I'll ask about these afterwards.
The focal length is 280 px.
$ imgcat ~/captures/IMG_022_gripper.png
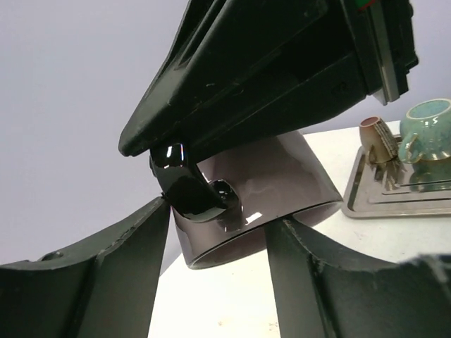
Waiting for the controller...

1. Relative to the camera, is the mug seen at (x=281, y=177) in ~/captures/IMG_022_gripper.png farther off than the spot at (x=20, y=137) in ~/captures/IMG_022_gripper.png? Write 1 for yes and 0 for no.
0
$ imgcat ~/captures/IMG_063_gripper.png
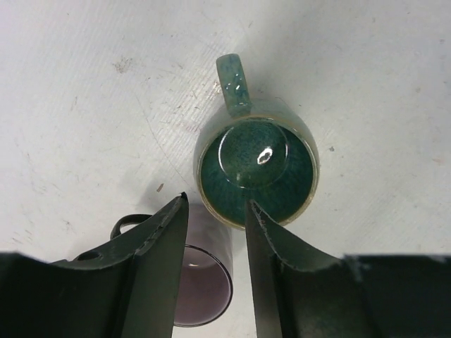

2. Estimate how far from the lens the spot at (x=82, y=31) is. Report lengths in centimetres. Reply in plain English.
Estimated at 25.8 centimetres.
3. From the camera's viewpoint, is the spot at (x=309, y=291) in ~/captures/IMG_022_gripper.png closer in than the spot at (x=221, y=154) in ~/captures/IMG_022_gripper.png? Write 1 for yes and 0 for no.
1
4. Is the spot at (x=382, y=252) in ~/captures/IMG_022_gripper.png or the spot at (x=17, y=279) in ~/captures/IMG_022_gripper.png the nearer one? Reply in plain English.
It's the spot at (x=17, y=279) in ~/captures/IMG_022_gripper.png.
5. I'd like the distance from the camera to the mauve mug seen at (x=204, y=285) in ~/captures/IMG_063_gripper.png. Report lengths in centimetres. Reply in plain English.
Roughly 29.3 centimetres.
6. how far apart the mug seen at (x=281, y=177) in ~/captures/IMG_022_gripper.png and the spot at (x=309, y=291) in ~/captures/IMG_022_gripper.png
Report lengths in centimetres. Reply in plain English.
~5.1 centimetres
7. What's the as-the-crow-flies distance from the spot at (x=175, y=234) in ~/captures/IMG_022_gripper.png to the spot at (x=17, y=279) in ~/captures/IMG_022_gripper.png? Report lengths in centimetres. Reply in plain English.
Best guess: 70.5 centimetres.
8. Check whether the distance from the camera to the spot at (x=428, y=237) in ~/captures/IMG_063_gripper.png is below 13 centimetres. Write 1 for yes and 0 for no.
0
